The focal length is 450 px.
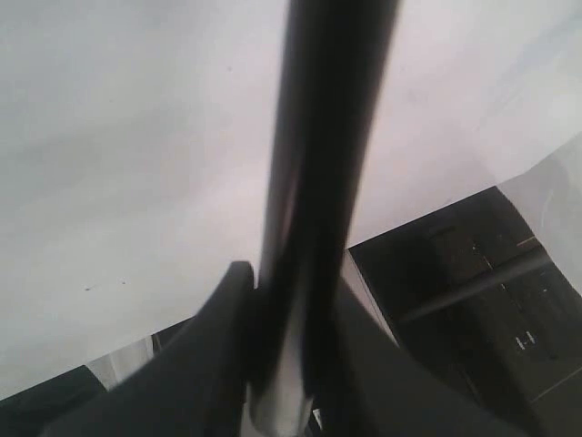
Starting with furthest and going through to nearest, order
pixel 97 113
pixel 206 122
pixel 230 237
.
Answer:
1. pixel 230 237
2. pixel 206 122
3. pixel 97 113

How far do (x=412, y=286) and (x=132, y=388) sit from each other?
258.8 centimetres

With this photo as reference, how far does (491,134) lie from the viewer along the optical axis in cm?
35.8

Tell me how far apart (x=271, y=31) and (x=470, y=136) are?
0.243 meters

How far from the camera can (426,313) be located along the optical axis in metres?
2.501

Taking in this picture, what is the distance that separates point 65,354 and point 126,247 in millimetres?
167

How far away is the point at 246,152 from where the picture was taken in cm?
18.7

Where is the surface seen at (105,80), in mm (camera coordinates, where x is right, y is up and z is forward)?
(-49, 32, 120)

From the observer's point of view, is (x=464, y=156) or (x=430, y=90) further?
(x=464, y=156)

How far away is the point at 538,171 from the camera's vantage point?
2.021 feet

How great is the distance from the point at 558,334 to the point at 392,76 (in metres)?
2.847

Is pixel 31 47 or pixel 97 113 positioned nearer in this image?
pixel 31 47

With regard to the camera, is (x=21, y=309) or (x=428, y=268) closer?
(x=21, y=309)

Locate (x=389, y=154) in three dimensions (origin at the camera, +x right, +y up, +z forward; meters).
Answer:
(0.063, 0.029, 0.284)

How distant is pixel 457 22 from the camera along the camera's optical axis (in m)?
0.177

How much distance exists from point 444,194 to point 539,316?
8.182ft

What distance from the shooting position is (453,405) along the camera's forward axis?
65mm

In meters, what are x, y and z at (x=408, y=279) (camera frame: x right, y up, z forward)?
(0.667, -0.441, 2.529)

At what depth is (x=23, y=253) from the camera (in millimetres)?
178

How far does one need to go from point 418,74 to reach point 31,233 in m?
0.171

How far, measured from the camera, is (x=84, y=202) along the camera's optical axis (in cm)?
16.5

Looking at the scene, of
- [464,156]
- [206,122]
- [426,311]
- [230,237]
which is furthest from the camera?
[426,311]

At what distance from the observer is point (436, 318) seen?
2.542 metres
